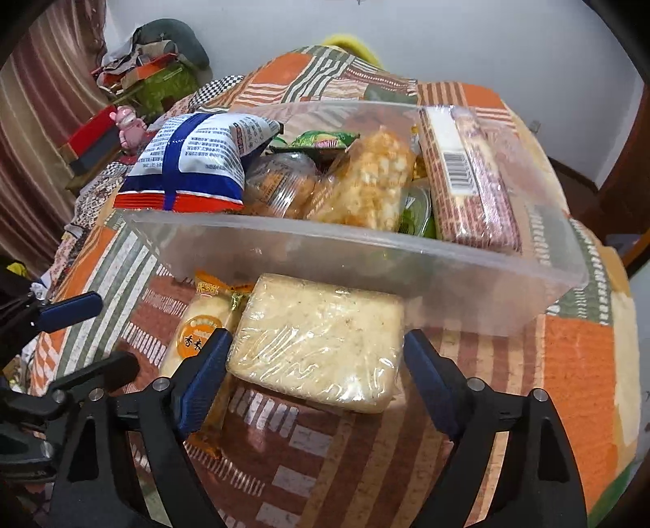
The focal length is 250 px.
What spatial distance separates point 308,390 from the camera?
91mm

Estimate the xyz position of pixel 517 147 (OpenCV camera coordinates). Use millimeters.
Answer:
(146, -89, 122)

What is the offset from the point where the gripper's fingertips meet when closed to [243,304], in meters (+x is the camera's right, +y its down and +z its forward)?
(-0.041, -0.018, 0.002)

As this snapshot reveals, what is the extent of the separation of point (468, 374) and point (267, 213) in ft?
0.471

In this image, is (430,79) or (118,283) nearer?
(118,283)

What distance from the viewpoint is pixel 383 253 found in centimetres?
8.7

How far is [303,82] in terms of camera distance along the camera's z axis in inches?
18.33

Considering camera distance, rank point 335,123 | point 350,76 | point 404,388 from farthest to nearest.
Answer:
point 350,76 → point 335,123 → point 404,388

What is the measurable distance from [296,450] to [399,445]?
0.051 metres

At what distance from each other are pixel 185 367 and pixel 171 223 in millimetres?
72

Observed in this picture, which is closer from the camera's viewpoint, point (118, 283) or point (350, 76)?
point (118, 283)

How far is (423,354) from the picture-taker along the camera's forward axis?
88mm

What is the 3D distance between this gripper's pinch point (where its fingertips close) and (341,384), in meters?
0.040

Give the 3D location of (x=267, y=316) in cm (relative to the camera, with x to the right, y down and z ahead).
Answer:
(-2.2, 2.1, 11.1)

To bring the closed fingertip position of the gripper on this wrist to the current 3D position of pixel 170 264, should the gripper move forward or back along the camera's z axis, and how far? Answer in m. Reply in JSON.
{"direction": "forward", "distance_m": 0.031}

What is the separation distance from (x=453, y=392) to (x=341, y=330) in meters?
0.053

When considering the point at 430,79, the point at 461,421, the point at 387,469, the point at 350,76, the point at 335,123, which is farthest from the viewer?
the point at 430,79

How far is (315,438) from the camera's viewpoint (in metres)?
0.103

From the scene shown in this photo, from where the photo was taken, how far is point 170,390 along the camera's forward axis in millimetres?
66

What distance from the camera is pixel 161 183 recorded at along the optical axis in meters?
0.110

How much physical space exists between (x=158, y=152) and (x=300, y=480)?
18.3cm

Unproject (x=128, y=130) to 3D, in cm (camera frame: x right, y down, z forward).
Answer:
(-74.3, -54.8, 66.6)

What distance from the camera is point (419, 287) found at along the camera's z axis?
0.098 metres

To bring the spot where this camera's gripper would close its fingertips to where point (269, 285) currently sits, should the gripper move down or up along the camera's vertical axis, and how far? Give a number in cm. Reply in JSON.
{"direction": "up", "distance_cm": 2.9}

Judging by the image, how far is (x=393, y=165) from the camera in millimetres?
116

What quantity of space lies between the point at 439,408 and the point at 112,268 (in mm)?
293
